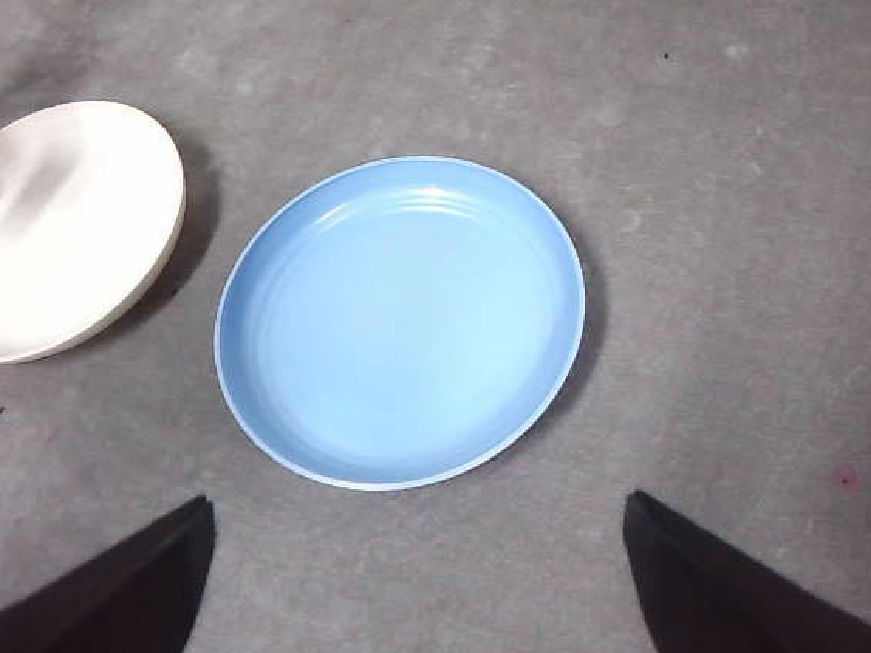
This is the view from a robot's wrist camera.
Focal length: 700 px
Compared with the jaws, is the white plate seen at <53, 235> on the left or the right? left
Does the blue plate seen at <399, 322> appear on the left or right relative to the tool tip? left
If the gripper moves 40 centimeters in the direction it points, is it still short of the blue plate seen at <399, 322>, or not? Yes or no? no
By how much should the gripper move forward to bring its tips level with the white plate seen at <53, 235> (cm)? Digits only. 34.5
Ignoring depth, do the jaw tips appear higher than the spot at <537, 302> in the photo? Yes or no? no
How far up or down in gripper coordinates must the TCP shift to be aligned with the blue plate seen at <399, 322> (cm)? down 5.5
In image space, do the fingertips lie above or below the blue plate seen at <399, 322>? below
